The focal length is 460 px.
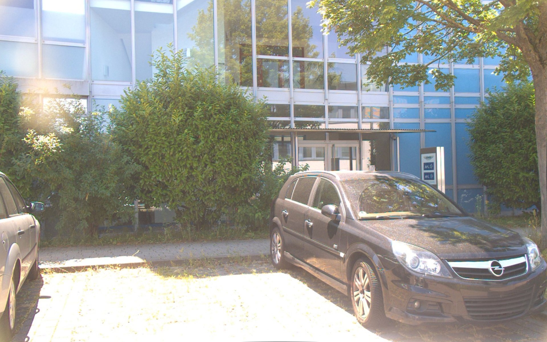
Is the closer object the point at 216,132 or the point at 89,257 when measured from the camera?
the point at 89,257

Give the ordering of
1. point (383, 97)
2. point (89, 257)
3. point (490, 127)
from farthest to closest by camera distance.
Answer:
point (383, 97) → point (490, 127) → point (89, 257)

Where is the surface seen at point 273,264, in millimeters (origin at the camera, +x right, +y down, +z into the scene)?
(-67, 1502, 7532)

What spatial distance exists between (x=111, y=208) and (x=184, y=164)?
1.60 metres

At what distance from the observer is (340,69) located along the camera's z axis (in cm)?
1987

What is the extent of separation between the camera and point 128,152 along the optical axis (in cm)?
965

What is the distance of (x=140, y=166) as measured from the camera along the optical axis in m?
9.28

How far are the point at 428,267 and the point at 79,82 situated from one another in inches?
442

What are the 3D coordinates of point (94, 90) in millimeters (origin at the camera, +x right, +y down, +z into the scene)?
(-5115, -2052, 12810)

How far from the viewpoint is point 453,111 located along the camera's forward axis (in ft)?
53.6

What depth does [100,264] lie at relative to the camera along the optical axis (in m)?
7.10

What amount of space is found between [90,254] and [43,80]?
6489mm

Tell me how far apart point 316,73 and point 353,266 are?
15884 millimetres

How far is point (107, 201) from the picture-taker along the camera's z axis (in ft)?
29.2

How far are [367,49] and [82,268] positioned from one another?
539 cm

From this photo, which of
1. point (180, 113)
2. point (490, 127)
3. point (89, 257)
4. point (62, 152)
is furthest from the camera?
point (490, 127)

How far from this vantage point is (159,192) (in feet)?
31.3

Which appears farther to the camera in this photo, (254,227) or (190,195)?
(254,227)

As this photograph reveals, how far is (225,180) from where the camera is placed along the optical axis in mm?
9750

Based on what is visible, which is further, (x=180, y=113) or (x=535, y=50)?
(x=180, y=113)

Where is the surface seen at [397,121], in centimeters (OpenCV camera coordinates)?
(410, -152, 1585)

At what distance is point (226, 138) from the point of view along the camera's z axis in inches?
384

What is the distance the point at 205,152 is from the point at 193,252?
7.52ft
